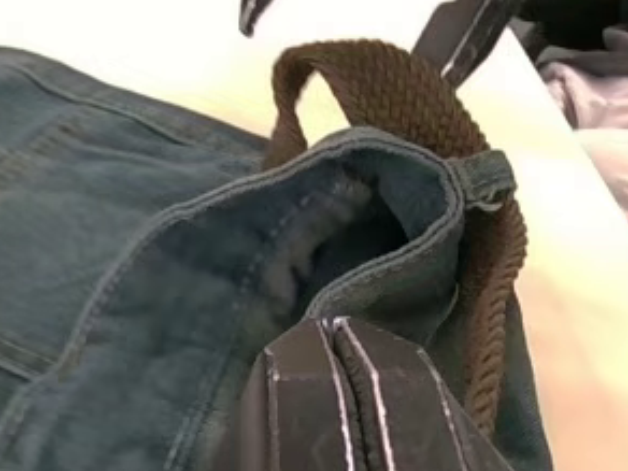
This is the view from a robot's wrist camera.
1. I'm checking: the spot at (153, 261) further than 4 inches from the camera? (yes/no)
yes
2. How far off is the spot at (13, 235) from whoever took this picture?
10.5 inches
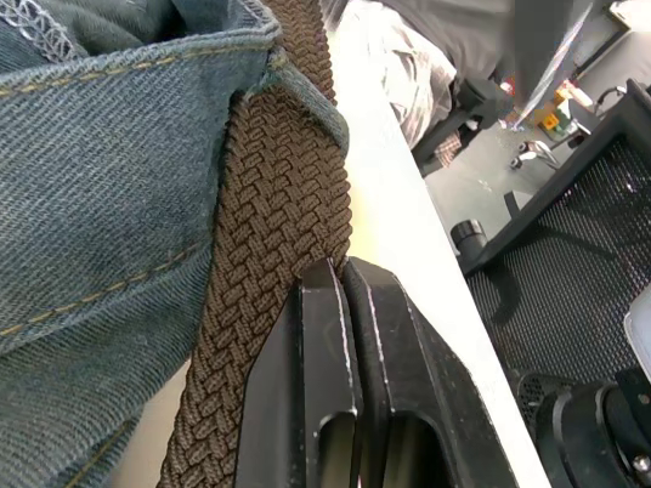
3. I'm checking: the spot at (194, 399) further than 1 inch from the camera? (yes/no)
yes
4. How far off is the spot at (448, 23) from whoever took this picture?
39.5 inches
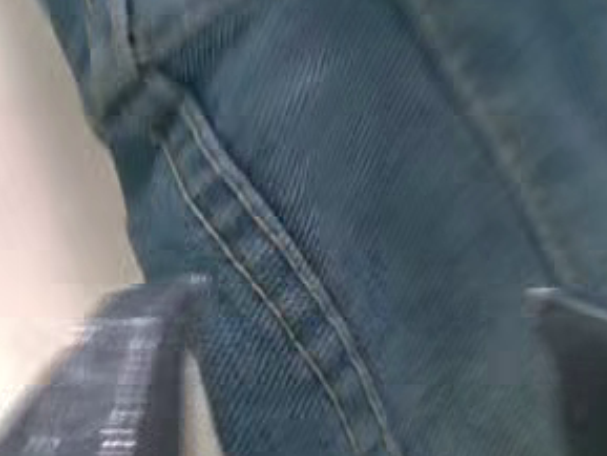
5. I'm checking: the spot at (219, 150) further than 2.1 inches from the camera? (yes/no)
yes
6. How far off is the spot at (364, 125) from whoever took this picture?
5.3 inches
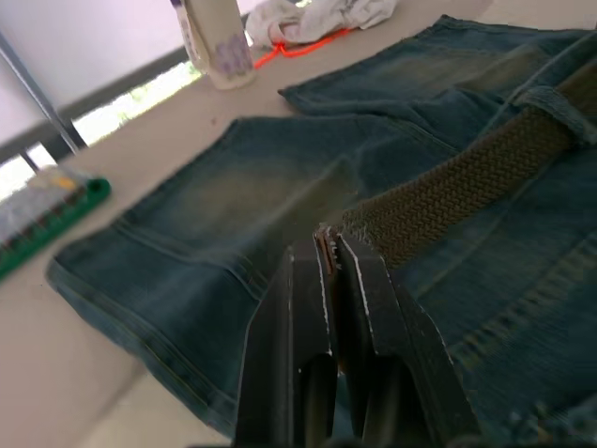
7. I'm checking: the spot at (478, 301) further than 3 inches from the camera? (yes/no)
yes
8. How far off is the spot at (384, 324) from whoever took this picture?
2.5 inches
